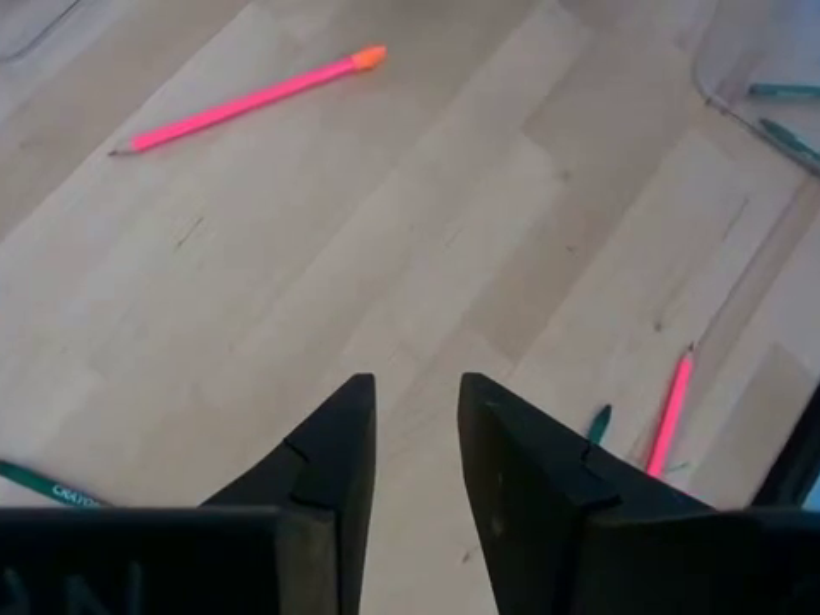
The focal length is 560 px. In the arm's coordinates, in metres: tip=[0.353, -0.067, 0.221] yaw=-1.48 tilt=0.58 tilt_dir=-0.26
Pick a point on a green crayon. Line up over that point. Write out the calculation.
Green crayon: pixel (24, 477)
Where the gripper would land: (301, 416)
Gap right in the image ~ -0.150 m
Gap up in the image ~ -0.034 m
Image right, in the arm's axes = (cos(yaw), sin(yaw)) = (cos(-1.48), sin(-1.48)) = (0.091, -0.996)
Image up, in the arm's axes = (-sin(yaw), cos(yaw)) = (0.996, 0.091)
Move = gap right * image right + gap up * image up = -0.150 * (0.091, -0.996) + (-0.034) * (0.996, 0.091) = (-0.048, 0.146) m
Goal = tip + move = (0.353, -0.067) + (-0.048, 0.146) = (0.305, 0.079) m
Distance to move = sqrt((-0.048)**2 + 0.146**2) = 0.154 m
Lined up already (within 0.02 m)? 0.154 >= 0.02, so no
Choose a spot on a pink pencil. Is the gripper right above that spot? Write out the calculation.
Pink pencil: pixel (369, 57)
Where the gripper would land: (301, 416)
Gap right in the image ~ 0.038 m
Gap up in the image ~ 0.233 m
Image right, in the arm's axes = (cos(yaw), sin(yaw)) = (cos(-1.48), sin(-1.48)) = (0.091, -0.996)
Image up, in the arm's axes = (-sin(yaw), cos(yaw)) = (0.996, 0.091)
Move = gap right * image right + gap up * image up = 0.038 * (0.091, -0.996) + 0.233 * (0.996, 0.091) = (0.236, -0.017) m
Goal = tip + move = (0.353, -0.067) + (0.236, -0.017) = (0.589, -0.084) m
Distance to move = sqrt(0.236**2 + (-0.017)**2) = 0.237 m
Lined up (within 0.02 m)? 0.237 >= 0.02, so no
